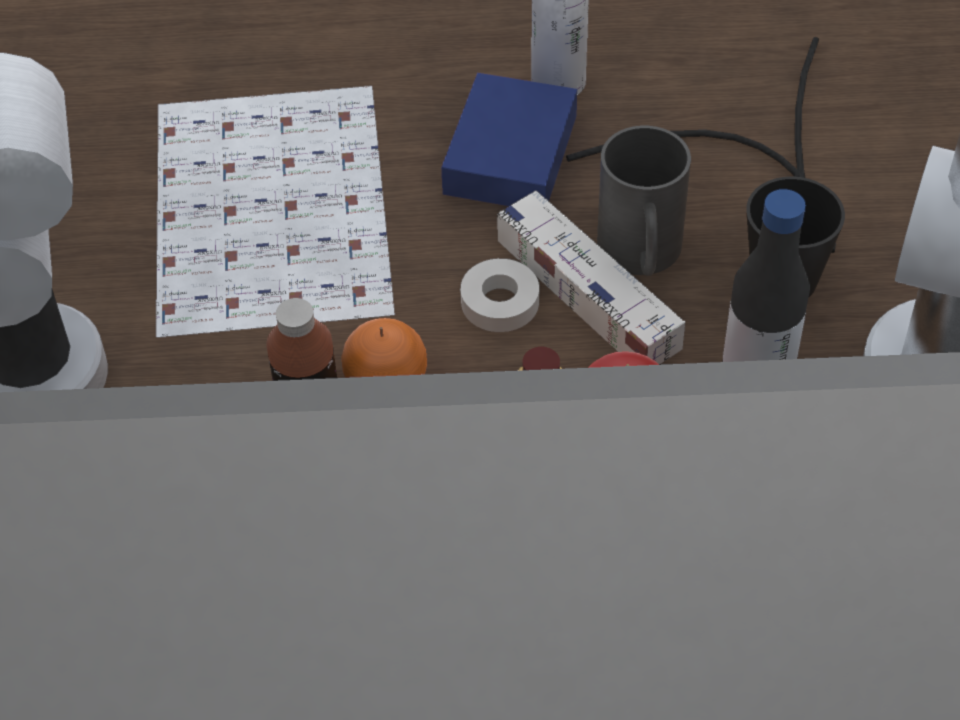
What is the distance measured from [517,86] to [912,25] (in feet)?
1.378

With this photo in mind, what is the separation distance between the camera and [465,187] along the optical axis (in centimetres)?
165.0

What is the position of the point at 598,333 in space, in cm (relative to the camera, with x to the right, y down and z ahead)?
(10.4, -2.3, 155.7)

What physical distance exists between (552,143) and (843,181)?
0.903 ft

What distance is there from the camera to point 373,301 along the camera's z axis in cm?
158.6

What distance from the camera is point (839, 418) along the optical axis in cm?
90.4

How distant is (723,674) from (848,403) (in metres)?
0.280

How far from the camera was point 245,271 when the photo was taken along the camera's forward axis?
161.2 centimetres

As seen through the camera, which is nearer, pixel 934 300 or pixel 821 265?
pixel 934 300

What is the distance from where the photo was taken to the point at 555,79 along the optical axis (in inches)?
67.54

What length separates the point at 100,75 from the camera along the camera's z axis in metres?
1.779

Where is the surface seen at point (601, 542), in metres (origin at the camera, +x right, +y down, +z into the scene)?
(0.067, 0.101, 0.987)

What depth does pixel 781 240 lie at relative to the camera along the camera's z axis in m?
1.345

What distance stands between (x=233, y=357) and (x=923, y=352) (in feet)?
1.916

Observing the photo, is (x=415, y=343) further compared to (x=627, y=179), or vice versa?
(x=627, y=179)

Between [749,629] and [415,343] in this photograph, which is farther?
[415,343]

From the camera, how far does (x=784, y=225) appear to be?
133.1 centimetres
